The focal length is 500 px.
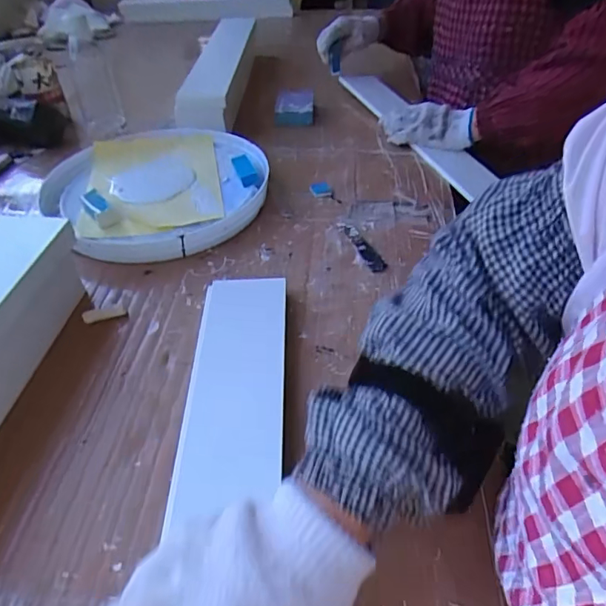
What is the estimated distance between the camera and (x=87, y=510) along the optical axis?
39.0 centimetres

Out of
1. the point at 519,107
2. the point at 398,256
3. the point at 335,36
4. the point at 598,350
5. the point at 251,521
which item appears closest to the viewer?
the point at 598,350

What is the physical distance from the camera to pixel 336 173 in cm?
77.1

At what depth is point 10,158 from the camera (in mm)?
828

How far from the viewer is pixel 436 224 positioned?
67.5 centimetres

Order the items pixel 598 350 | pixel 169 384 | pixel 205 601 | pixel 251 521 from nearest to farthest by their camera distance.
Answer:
pixel 598 350 < pixel 205 601 < pixel 251 521 < pixel 169 384

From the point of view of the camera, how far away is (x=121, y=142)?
783 millimetres

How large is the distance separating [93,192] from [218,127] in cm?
25.0

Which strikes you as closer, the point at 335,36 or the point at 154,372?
the point at 154,372

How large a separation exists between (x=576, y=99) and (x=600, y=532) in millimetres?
712

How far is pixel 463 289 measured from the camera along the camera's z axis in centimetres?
31.6

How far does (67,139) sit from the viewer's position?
93.2 centimetres

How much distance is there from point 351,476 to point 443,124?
27.75 inches

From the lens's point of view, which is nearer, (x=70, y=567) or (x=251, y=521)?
(x=251, y=521)

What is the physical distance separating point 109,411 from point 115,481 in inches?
2.73

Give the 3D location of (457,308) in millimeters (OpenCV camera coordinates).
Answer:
(101, 4, 324)

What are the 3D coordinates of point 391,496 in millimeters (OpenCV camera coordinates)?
(52, 115, 294)

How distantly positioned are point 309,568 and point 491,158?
0.751m

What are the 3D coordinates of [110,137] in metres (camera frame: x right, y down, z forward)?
(-0.321, -0.276, 0.830)

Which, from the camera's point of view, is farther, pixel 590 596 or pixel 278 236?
pixel 278 236

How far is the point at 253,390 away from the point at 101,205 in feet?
1.087

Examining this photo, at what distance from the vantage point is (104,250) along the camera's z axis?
607 mm

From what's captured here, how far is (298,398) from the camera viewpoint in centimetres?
50.0
